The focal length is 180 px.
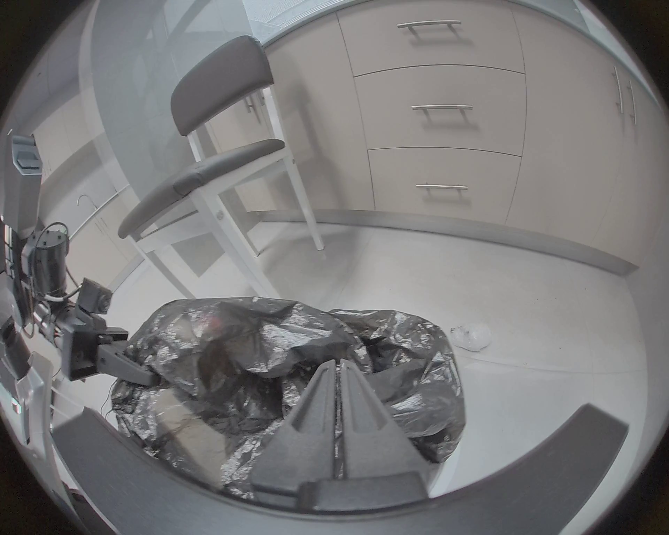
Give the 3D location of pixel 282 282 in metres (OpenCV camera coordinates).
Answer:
(-0.194, 0.052, 0.659)

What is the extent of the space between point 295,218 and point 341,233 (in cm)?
32.4

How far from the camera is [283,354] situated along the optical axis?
11.4 cm

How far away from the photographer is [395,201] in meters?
0.583

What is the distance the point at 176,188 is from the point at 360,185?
0.553 meters

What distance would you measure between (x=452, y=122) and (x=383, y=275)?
0.486m

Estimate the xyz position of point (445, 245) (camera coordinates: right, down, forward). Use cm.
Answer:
(40.7, -8.4, 59.6)

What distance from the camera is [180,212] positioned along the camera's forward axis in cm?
23.5

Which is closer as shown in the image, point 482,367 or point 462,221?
point 482,367

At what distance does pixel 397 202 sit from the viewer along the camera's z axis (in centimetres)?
58.4

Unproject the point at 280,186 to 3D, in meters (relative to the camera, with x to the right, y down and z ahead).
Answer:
(-0.249, -0.377, 0.768)

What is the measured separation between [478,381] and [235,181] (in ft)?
2.063

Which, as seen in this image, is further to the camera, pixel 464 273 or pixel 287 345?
pixel 464 273

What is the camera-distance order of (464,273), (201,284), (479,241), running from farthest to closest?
1. (201,284)
2. (479,241)
3. (464,273)

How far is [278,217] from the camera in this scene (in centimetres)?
102.0

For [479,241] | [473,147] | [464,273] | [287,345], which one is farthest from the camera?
[479,241]

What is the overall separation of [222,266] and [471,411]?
1092 millimetres

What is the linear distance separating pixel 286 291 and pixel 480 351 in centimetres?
60.0

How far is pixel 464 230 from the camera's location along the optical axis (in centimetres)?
57.4

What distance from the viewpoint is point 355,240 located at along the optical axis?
0.737 metres

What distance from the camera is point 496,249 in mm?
520

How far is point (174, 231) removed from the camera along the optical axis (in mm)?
257

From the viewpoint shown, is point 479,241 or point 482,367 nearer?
point 482,367
